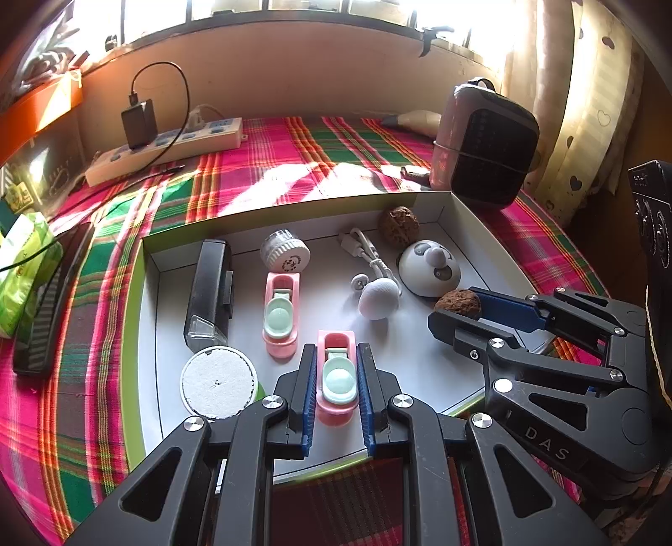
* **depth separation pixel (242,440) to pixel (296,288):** 3 inches
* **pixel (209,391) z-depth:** 3 inches
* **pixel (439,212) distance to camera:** 8 inches
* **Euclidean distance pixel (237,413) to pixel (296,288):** 3 inches
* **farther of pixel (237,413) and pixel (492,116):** Pixel (492,116)
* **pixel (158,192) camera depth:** 9 inches
